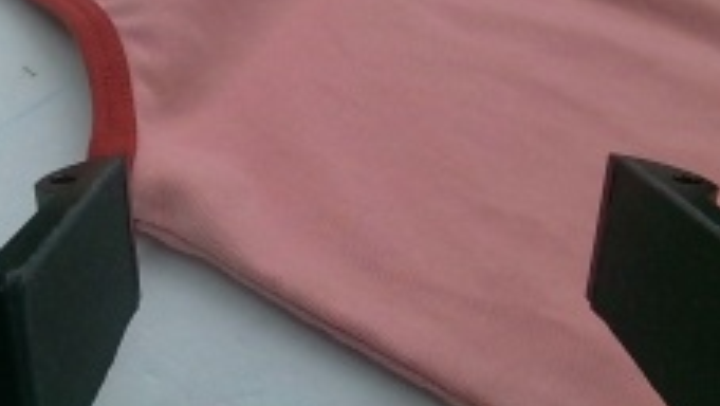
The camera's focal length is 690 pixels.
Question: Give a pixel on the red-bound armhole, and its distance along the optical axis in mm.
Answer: (93, 52), 167 millimetres

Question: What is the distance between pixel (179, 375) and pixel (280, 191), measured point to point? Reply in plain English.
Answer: Between pixel (179, 375) and pixel (280, 191), the distance is 48 millimetres.

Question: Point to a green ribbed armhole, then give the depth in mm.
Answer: I don't see any green ribbed armhole in this image.

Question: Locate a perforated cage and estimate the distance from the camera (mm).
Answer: I can't spot any perforated cage.

